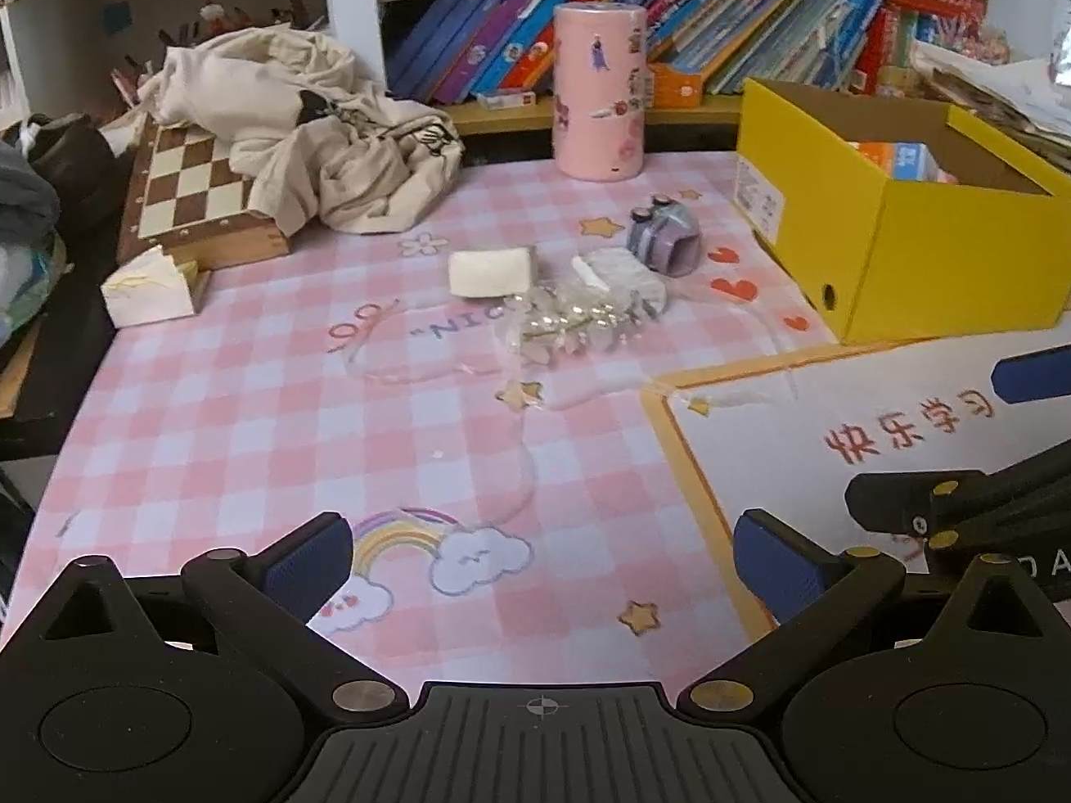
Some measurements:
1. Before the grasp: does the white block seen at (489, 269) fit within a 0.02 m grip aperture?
No
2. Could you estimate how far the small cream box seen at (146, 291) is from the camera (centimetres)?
The camera is 38.6 cm from the small cream box seen at (146, 291).
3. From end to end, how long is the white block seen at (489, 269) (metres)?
around 0.057 m
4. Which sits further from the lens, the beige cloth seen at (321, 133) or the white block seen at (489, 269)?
That's the beige cloth.
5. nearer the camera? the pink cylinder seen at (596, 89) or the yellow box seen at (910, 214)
The yellow box, by the look of it.
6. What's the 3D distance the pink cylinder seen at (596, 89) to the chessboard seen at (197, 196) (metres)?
Best guess: 0.352 m.
